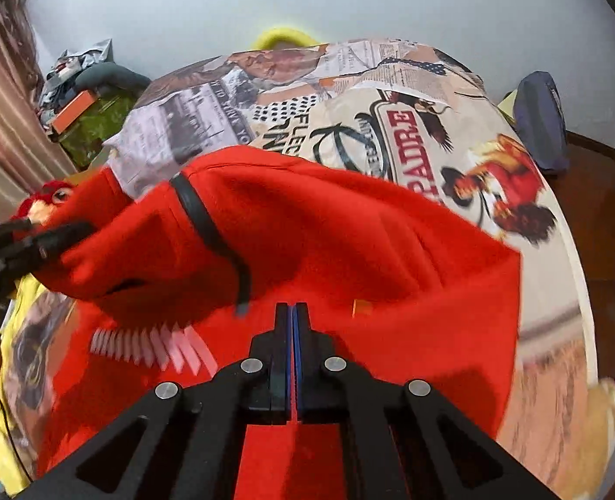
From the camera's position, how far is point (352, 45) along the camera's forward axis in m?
0.411

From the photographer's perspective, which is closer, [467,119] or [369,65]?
[467,119]

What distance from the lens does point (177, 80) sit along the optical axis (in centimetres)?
43.1

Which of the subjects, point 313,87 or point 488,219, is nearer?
point 488,219

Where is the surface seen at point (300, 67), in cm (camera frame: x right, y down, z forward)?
(-0.6, -35.2, 42.9)

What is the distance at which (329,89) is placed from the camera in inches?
15.19

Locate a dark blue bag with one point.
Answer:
(541,119)

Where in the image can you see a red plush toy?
[46, 195]

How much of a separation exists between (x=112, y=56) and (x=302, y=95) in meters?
1.608

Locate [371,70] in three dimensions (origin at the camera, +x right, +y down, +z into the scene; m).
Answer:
(0.112, -0.295, 0.362)

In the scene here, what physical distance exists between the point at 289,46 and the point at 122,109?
1.046m

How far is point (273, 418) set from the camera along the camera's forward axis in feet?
0.212

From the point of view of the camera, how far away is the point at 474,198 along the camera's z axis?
263mm

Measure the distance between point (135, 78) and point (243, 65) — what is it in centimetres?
121.1

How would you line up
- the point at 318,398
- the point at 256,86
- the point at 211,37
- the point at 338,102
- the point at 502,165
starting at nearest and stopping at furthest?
1. the point at 318,398
2. the point at 502,165
3. the point at 338,102
4. the point at 256,86
5. the point at 211,37

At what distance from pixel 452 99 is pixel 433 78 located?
62mm

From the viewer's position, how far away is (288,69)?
1.428 ft

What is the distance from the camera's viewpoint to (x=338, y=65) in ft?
1.326

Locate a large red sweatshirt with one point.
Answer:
(337,227)

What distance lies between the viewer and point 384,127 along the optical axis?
0.295 metres

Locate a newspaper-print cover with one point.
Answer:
[381,88]
